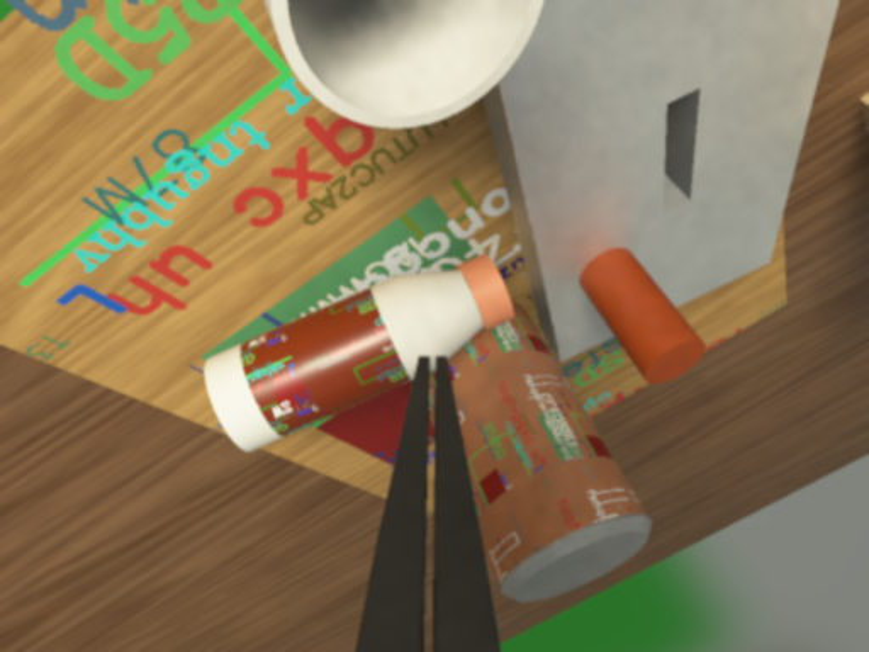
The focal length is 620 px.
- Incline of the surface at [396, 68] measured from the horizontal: 89°
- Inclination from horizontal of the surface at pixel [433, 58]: 89°
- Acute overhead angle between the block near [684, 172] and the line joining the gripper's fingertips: 73°
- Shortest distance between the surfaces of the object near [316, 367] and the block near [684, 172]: 1.8 cm
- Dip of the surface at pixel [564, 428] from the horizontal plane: 90°
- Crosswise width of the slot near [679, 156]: 1.3 cm
